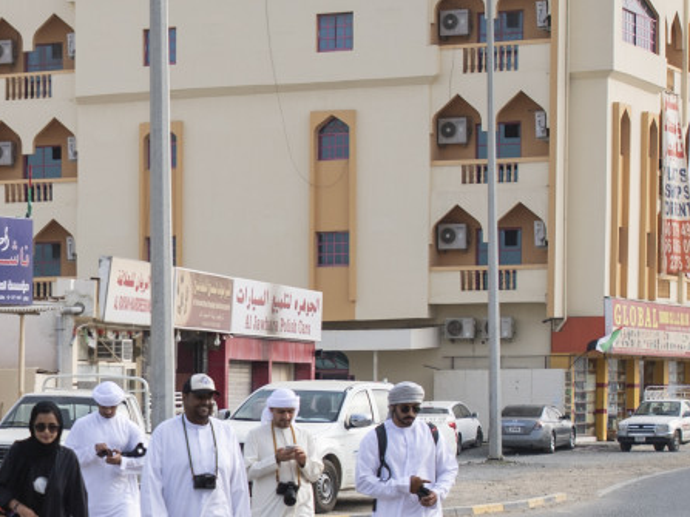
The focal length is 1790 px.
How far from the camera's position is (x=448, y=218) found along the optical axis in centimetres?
5915

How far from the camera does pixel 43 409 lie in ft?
32.7

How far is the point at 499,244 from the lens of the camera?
197 ft

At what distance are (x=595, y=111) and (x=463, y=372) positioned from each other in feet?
31.1

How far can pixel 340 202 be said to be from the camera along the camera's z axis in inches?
2353

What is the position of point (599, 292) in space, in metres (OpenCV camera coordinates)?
(8.22, 1.10, 57.85)

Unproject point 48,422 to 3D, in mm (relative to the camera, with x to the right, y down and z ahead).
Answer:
(-1650, 911, 9938)

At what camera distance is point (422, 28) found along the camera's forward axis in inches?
2298

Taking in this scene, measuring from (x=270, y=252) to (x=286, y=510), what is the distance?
48.6 m

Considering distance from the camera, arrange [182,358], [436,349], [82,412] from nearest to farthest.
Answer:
[82,412] → [182,358] → [436,349]

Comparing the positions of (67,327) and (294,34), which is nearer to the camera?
(67,327)

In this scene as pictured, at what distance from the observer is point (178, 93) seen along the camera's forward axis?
61450 mm

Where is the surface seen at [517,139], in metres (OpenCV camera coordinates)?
(5.73, -3.94, 59.37)

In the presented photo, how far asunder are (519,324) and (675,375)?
1068 cm

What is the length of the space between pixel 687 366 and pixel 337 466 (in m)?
47.2

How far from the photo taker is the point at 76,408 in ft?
74.7

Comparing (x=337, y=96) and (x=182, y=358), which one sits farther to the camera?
(x=337, y=96)

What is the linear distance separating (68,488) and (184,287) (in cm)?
2845

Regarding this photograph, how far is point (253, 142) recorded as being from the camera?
6073 centimetres

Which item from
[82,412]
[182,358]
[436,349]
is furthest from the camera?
[436,349]

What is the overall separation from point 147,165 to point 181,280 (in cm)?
2377

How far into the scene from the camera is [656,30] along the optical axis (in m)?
62.4
